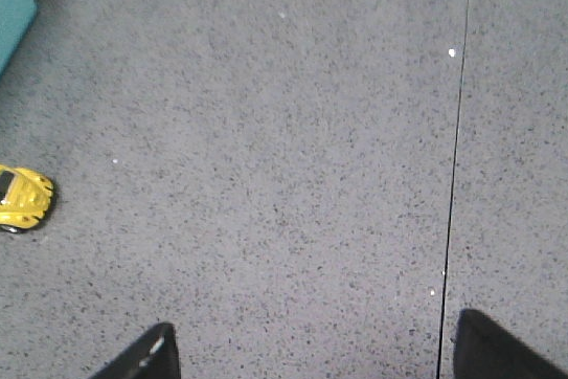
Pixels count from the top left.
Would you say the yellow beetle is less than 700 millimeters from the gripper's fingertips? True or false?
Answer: True
